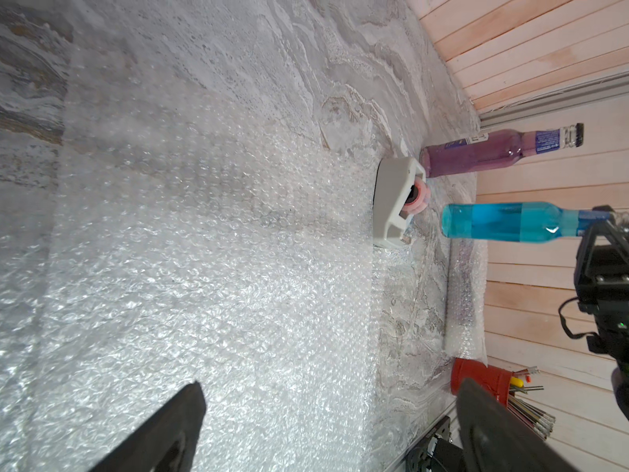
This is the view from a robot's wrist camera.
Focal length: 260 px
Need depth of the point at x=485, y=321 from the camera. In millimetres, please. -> 726
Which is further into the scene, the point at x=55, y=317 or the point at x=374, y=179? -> point at x=374, y=179
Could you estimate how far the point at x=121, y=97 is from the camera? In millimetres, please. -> 177
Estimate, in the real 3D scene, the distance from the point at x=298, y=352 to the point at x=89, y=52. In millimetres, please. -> 270
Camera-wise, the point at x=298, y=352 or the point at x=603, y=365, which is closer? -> point at x=298, y=352
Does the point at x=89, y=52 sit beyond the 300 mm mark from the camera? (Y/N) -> N
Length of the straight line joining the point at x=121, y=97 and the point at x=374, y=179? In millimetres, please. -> 282
